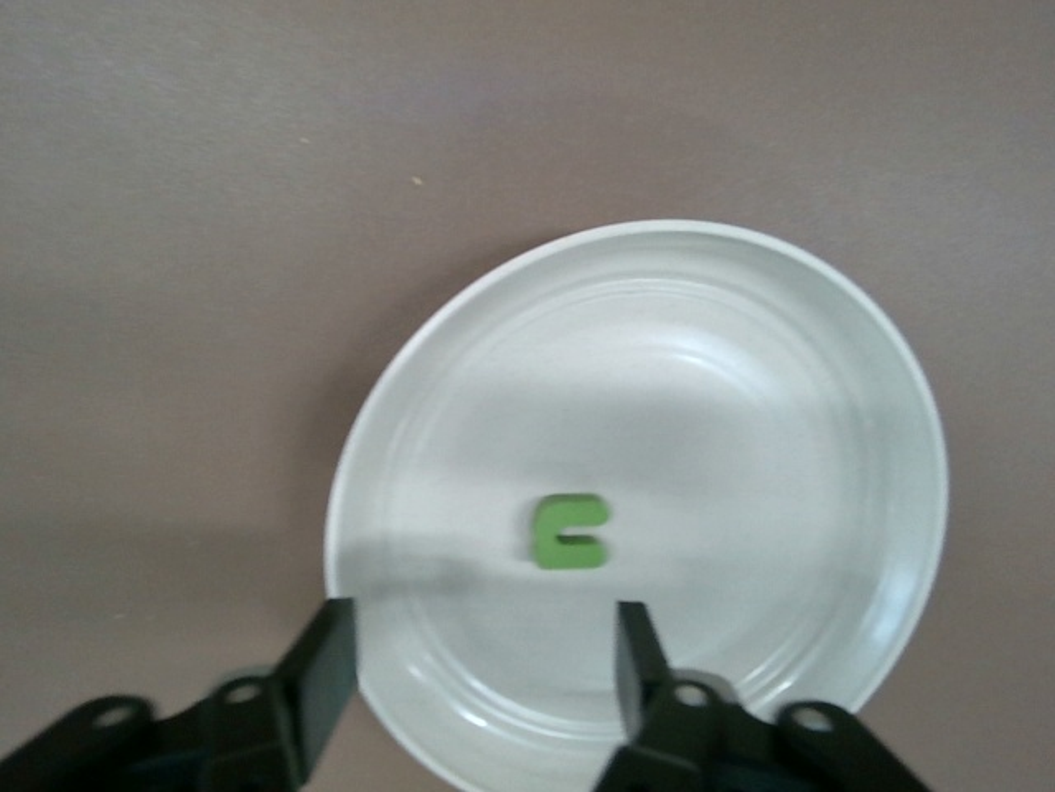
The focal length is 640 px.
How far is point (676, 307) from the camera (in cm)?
19.8
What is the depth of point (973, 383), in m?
0.229
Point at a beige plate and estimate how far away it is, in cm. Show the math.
Location: (775, 414)
Endpoints: (327, 588), (935, 406)
Apparent size = sqrt((935 - 327)**2 + (588 - 406)**2) = 635 px
True size ~ 19.3 cm
Depth = focal length * true size / apparent size = 640 * 19.3 / 635 = 19.5 cm
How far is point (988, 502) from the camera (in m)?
0.240
